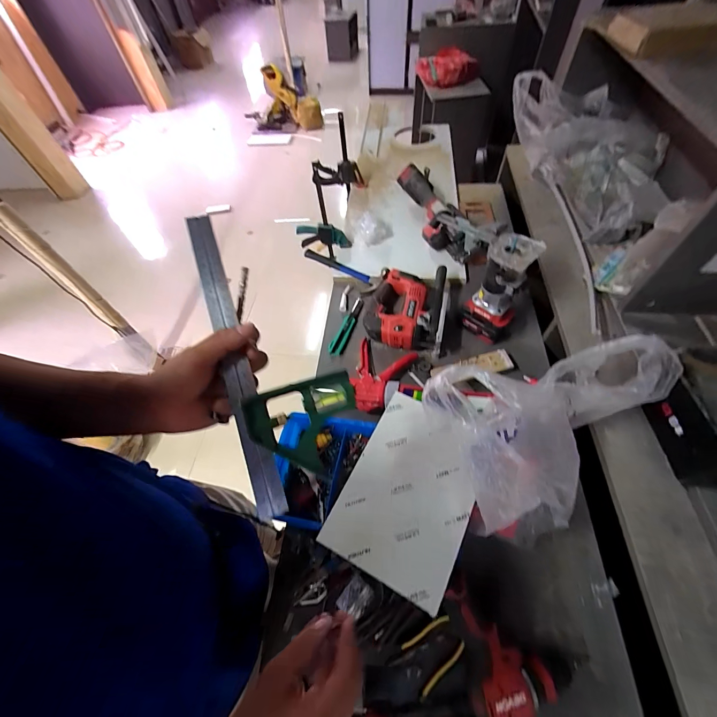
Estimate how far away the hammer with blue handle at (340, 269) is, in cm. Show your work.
Edge pixels: (303, 253), (380, 284)
Real span ≈ 25.1 cm
Span in pixels = √((380 - 303)² + (284 - 253)²) = 83 px
Focal length ≈ 320 px
Depth = focal length × real span / span in pixels = 320 × 25.1 / 83 = 96.8 cm
